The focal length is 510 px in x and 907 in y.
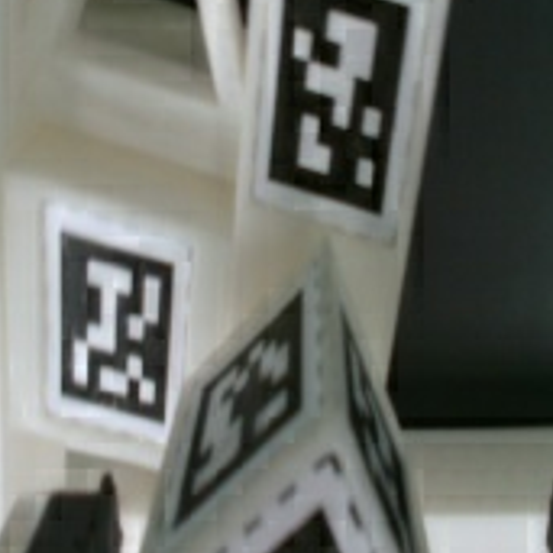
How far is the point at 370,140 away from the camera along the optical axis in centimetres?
8.3

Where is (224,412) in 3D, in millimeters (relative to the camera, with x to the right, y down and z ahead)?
(-7, 11, 74)

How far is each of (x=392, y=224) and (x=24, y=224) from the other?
6.3 centimetres

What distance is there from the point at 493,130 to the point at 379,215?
0.113 m

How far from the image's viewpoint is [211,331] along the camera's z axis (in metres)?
0.094

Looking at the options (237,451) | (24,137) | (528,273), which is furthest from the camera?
(528,273)

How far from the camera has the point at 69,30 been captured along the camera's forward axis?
0.087 meters

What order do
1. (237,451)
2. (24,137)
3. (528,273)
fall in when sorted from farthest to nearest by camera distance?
(528,273)
(24,137)
(237,451)

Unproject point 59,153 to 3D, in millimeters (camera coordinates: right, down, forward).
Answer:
(-36, -12, 87)

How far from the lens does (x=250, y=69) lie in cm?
8.2

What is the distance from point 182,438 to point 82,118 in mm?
36

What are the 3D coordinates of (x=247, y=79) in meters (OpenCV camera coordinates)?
(-0.005, -0.018, 0.082)

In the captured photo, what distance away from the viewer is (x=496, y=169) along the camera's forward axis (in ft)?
0.600

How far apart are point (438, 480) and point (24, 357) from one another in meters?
0.150

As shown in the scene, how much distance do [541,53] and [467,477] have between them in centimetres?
9.1

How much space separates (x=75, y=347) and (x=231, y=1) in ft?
0.149

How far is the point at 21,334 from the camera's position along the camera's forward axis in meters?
0.095

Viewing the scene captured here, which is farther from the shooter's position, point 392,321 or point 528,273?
point 528,273

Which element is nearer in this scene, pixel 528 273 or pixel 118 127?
pixel 118 127

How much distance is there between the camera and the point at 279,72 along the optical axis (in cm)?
8.1

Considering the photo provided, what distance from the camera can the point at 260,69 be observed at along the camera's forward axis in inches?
3.21

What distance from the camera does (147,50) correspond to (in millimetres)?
93

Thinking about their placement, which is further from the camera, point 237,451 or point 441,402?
point 441,402
